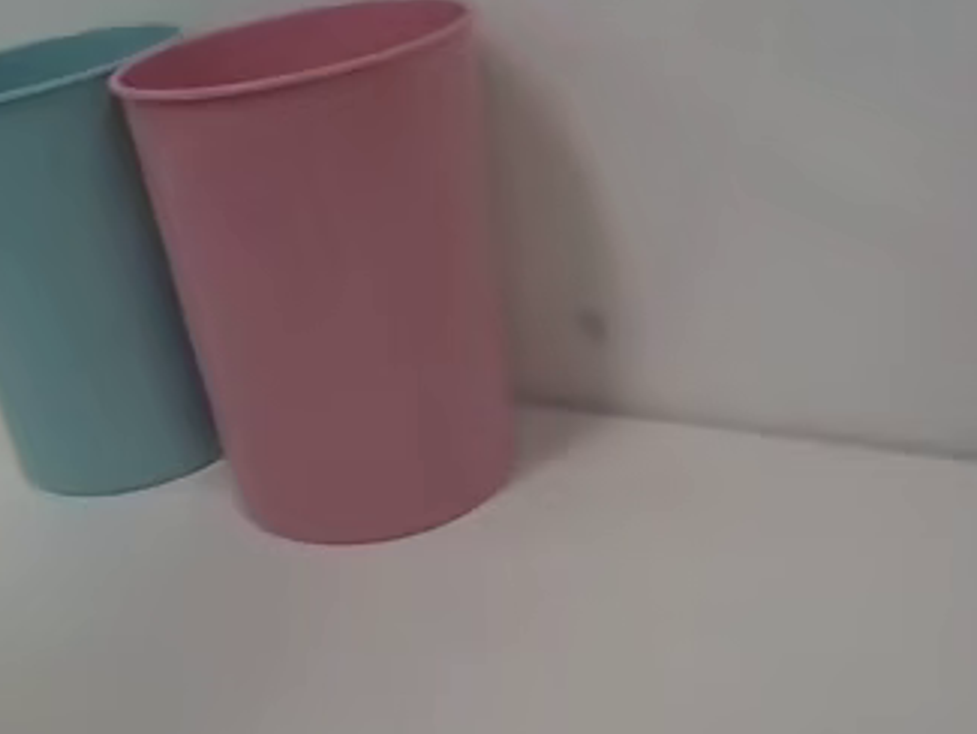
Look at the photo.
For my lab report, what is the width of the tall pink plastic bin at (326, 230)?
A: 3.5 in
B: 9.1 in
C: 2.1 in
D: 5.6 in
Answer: D
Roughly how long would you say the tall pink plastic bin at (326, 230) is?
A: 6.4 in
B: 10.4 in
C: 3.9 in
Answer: B
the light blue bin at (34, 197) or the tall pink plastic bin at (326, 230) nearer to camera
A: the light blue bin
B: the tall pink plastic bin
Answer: B
